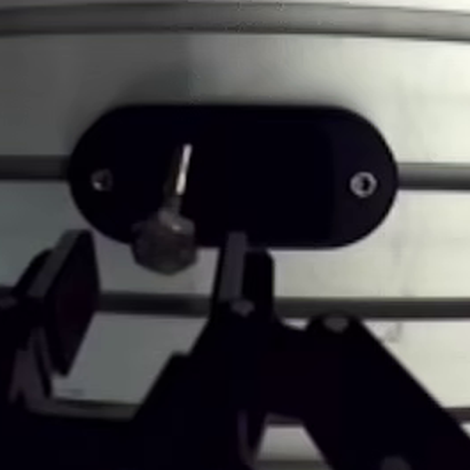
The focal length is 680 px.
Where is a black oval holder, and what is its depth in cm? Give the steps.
Position in the image: (275, 178)
Opposite edges: (66, 172), (398, 178)
Span in the image = sqrt((398 - 66)^2 + (178 - 172)^2) = 332 px
Physical span ≈ 10.5 cm
Distance = focal length * physical span / span in the image = 680 * 10.5 / 332 = 21.5 cm
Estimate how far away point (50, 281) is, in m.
0.146
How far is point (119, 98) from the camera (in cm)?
21.2
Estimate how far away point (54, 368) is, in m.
0.144
